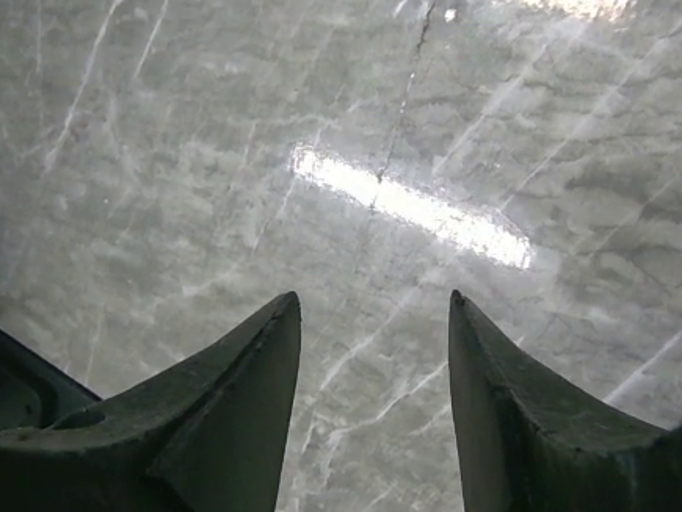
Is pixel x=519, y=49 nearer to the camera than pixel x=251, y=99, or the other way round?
Pixel x=519, y=49 is the nearer one.
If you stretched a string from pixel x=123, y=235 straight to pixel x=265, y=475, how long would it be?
That's roughly 249 mm.
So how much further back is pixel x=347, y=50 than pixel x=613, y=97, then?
Pixel x=347, y=50 is 47 mm farther back.
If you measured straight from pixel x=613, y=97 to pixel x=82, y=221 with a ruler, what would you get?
Approximately 281 mm.
